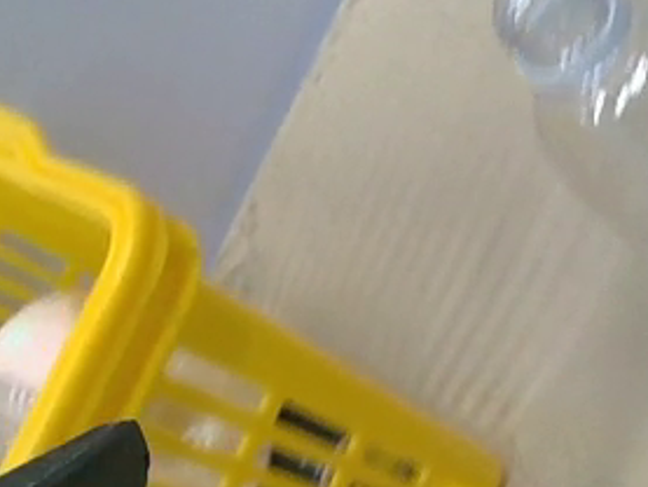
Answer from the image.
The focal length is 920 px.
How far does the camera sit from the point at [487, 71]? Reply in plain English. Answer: The depth is 54.3 cm.
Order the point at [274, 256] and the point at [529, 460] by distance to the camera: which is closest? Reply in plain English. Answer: I'd say the point at [529, 460].
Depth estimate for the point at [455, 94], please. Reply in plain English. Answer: I'd say 55.4 cm.
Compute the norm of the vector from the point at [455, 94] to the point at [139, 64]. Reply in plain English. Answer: It's about 20.9 cm.
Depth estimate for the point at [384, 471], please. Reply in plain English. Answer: The camera is 35.3 cm from the point at [384, 471].
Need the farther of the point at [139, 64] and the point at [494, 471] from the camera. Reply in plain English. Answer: The point at [139, 64], by depth.
